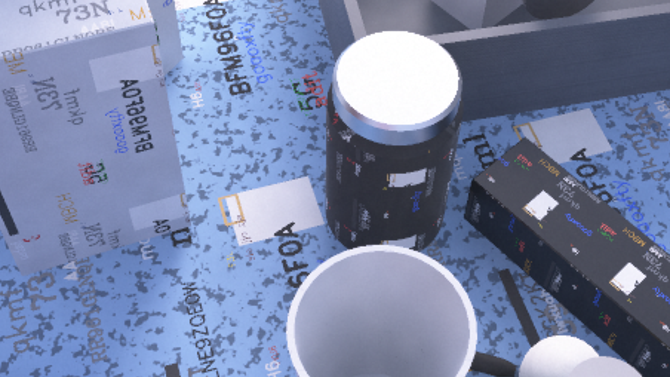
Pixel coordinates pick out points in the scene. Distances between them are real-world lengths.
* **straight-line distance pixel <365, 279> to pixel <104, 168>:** 140 mm
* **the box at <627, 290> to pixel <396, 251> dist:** 137 mm
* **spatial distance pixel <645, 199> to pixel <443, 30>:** 168 mm
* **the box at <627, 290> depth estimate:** 500 mm
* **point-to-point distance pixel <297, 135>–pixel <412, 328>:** 168 mm
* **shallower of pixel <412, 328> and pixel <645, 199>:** pixel <412, 328>
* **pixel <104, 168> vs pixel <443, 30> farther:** pixel <443, 30>
